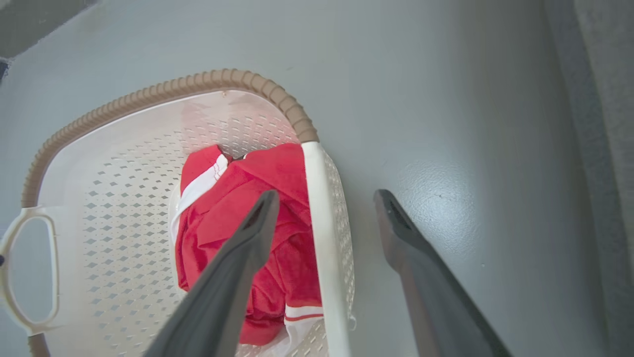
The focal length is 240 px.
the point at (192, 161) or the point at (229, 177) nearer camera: The point at (229, 177)
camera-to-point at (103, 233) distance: 0.214 m
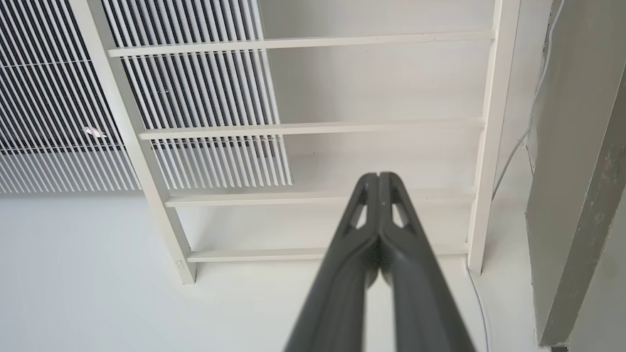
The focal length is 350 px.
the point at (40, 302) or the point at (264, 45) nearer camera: The point at (264, 45)
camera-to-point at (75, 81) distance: 0.979 m
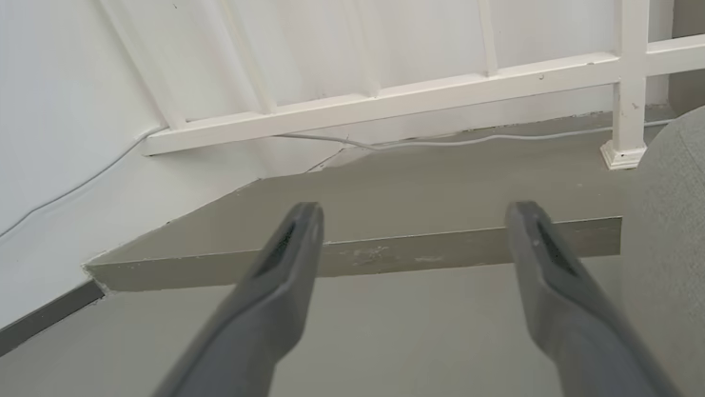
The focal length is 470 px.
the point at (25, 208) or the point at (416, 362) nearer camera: The point at (416, 362)
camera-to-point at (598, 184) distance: 0.666 m
